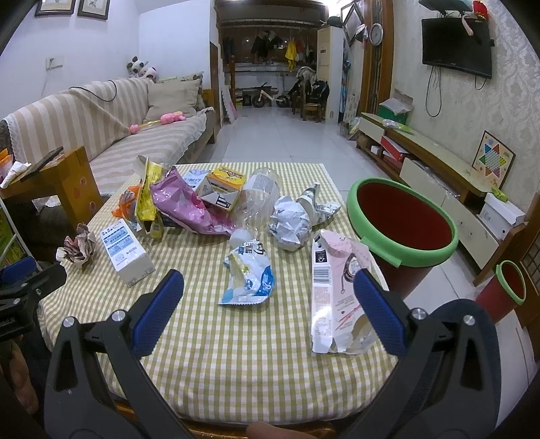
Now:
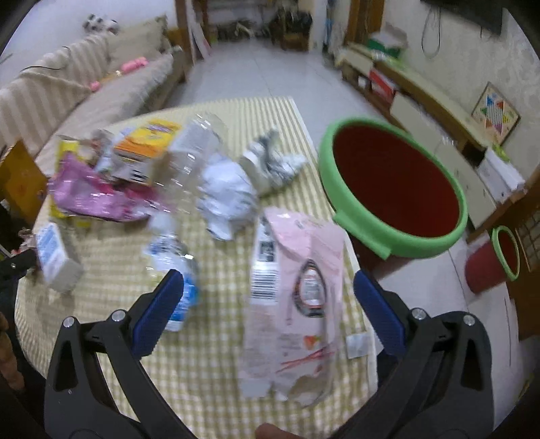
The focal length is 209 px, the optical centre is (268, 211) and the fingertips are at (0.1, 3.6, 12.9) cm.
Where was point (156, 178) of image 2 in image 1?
[235, 206]
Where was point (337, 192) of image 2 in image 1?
[361, 224]
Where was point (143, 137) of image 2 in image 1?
[223, 176]
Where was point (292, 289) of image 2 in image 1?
[342, 273]
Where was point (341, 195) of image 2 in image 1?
[364, 226]
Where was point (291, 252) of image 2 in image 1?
[340, 251]
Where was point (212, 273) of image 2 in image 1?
[279, 274]
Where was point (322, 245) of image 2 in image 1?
[358, 251]
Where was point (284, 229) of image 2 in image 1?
[332, 241]
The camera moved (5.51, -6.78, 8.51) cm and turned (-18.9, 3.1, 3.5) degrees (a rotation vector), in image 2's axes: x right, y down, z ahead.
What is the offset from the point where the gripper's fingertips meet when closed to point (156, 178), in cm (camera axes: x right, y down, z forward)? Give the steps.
In image 1: (235, 206)
Lens distortion: too large to triangulate
Depth: about 20.9 cm
Right of the camera: about -12.7 cm
Down from the camera: about -3.7 cm
From the fingertips = (right, down, depth) - fingertips = (-12.7, -3.7, 20.9) - (0.1, 3.6, 12.9) = (-12.8, -7.3, 8.0) cm
Between the fingers? no
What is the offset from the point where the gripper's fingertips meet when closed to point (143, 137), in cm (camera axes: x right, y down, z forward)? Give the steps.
In image 1: (223, 176)
Lens distortion: too large to triangulate
Depth: about 21.3 cm
Right of the camera: about -15.5 cm
Down from the camera: about -9.2 cm
From the fingertips = (right, down, depth) - fingertips = (-15.5, -9.2, 21.3) - (0.1, 3.6, 12.9) = (-15.6, -12.8, 8.4) cm
Between the fingers? no
